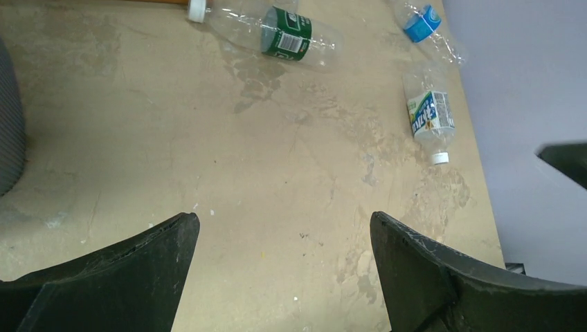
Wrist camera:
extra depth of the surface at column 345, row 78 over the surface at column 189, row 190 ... 16.0 centimeters
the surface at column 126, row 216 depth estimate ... 33.0 centimeters
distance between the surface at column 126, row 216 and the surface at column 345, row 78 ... 40.0 centimeters
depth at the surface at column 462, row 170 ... 64.4 centimeters
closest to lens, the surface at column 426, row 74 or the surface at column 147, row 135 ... the surface at column 147, row 135
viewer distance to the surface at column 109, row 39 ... 35.3 centimeters
